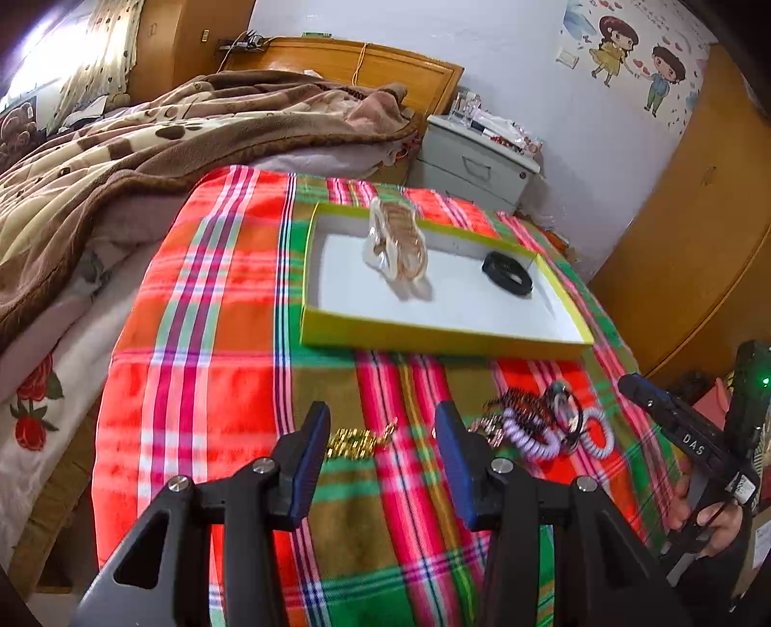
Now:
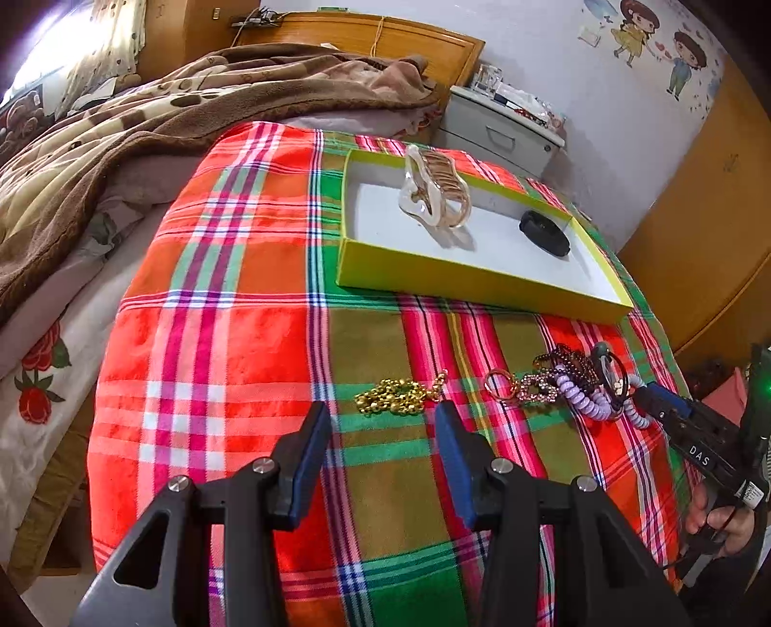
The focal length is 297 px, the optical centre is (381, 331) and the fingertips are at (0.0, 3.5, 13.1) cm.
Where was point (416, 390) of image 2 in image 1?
[367, 438]
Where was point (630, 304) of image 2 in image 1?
[591, 339]
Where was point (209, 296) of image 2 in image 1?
[189, 354]
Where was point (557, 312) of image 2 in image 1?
[514, 354]
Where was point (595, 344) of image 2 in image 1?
[551, 383]
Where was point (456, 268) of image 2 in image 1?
[407, 329]
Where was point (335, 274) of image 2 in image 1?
[298, 333]
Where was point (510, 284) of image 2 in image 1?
[462, 338]
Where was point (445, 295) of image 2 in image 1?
[400, 349]
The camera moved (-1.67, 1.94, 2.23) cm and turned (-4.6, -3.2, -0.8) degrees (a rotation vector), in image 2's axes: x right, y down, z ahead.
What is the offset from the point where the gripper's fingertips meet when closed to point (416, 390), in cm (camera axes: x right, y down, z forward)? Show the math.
Same point in image 1: (367, 438)
Lens distortion: small
Corrected for the turn = (367, 438) rotated by (4.6, 3.2, 0.8) degrees = (382, 412)
Shift in x = 382 - 416 = -34 px
Pixels from centre = 382 - 381 = 1 px
Depth = (focal length × move right - pixels from centre × move ahead) / shift = (297 × (-1.67) - 1 × 2.23) / (-34) = (-495.99 - 2.23) / (-34) = -498.22 / (-34) = 14.7 cm
Right of the camera = (x - centre x) × depth / focal length = (416 - 381) × 14.7 / 297 = 1.7 cm
Down from the camera = (y - centre y) × depth / focal length = (390 - 331) × 14.7 / 297 = 2.9 cm
From the fingertips = (right, down, depth) - fingertips = (1.7, 2.9, 14.7) - (0.0, 3.5, 13.1) = (1.7, -0.6, 1.6) cm
Would the fingertips close on that exact spot? no
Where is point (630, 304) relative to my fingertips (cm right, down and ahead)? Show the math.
Same point in image 1: (591, 339)
Lens distortion: too large to triangulate
Depth ≈ 21.5 cm
Right of the camera ≈ 24.6 cm
Down from the camera ≈ -2.7 cm
From the fingertips = (right, down, depth) - fingertips = (24.6, -2.7, 21.5) - (0.0, 3.5, 13.1) = (24.6, -6.2, 8.4) cm
Would the fingertips close on that exact spot? no
